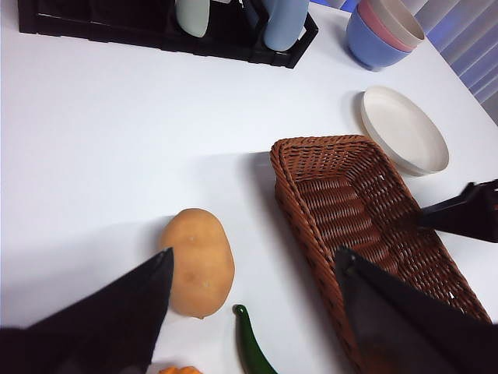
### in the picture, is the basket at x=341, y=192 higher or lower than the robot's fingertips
higher

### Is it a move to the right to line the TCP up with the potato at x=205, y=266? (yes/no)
no

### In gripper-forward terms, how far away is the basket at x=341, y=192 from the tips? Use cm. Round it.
33 centimeters

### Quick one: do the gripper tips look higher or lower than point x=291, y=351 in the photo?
higher

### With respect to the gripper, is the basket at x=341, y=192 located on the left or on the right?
right

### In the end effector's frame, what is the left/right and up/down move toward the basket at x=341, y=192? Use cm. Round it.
right: 12 centimeters and down: 10 centimeters

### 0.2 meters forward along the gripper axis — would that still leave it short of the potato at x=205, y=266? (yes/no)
no

